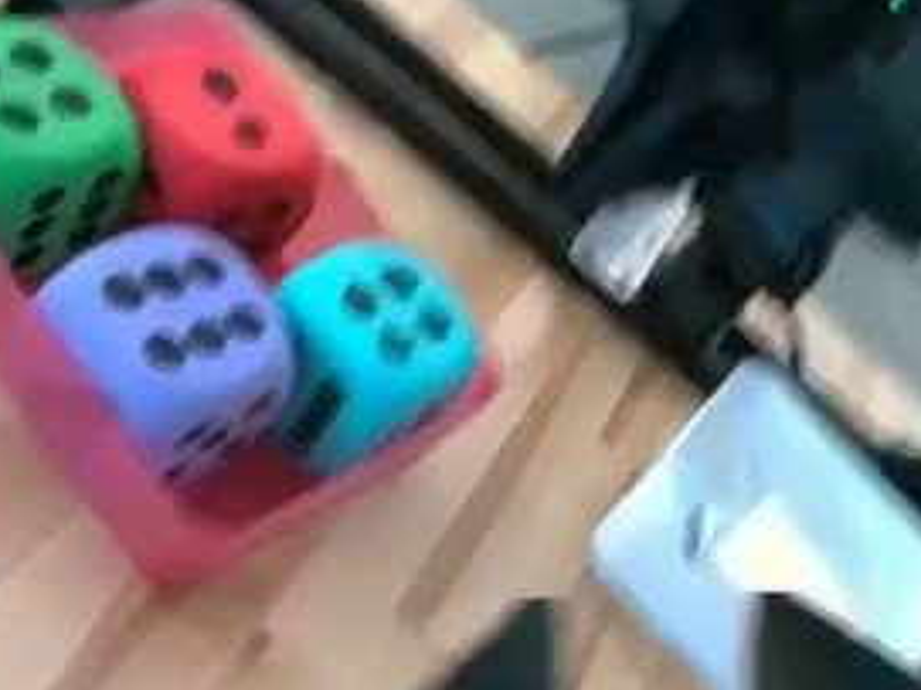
Q1. How far does the camera sit from the purple die at column 158, row 304?
A1. ~42.6cm

Q2. If you stretched a string from the teal die at column 375, row 314 straight to the green die at column 15, row 110, how long would it be?
A2. ~16.5cm

Q3. width of the red die at column 232, row 147?
A3. ~7.9cm

